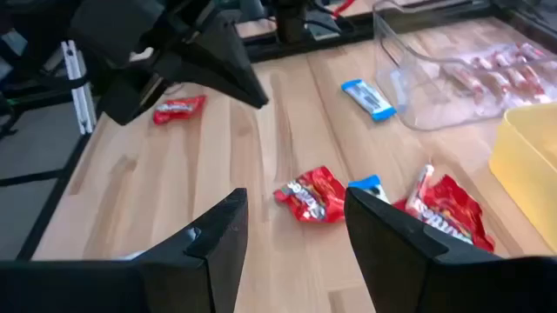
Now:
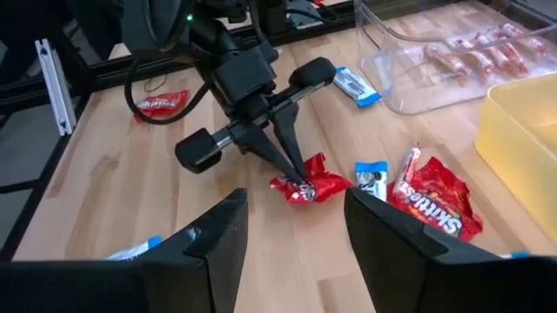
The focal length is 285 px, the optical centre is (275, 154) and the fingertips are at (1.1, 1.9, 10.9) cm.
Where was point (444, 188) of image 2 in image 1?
[456, 206]
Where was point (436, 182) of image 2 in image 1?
[449, 200]
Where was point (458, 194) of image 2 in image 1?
[470, 213]
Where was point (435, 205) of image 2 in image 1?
[447, 223]
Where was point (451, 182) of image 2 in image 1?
[464, 201]
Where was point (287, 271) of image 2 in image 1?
[298, 281]
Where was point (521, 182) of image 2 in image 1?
[535, 205]
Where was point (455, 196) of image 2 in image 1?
[468, 215]
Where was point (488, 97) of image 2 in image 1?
[505, 119]
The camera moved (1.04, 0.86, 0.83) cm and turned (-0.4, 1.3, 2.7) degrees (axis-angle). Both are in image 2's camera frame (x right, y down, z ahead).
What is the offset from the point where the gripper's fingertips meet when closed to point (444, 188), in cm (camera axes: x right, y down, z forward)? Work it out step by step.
Match in image 1: (456, 206)
Lens distortion: small
Without the rotation = (456, 206) rotated by (0.4, -1.3, -2.7) degrees = (449, 195)
Parallax in y = 195 − 188 = 7 px, too small to triangulate
Depth ≈ 26.7 cm
Right of the camera ≈ 16.0 cm
Down from the camera ≈ 3.2 cm
From the fingertips = (right, down, depth) − fingertips = (16.0, 3.2, 26.7) − (1.1, 1.9, 10.9) = (14.9, 1.3, 15.8) cm
Would closing now pinch that exact spot? no
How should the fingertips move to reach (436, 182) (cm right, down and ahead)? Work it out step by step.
Match in image 1: (449, 200)
Lens distortion: small
Without the rotation = (449, 200) rotated by (0.4, -1.3, -2.7) degrees = (442, 189)
Parallax in y = 189 − 182 = 7 px, too small to triangulate
Depth ≈ 27.3 cm
Right of the camera = (x − centre x) × depth ÷ focal length = (436 − 275) × 27.3 ÷ 285 = 15.4 cm
Down from the camera = (y − centre y) × depth ÷ focal length = (182 − 154) × 27.3 ÷ 285 = 2.7 cm
From the fingertips = (right, down, depth) − fingertips = (15.4, 2.7, 27.3) − (1.1, 1.9, 10.9) = (14.3, 0.8, 16.4) cm
Would closing now pinch that exact spot? no
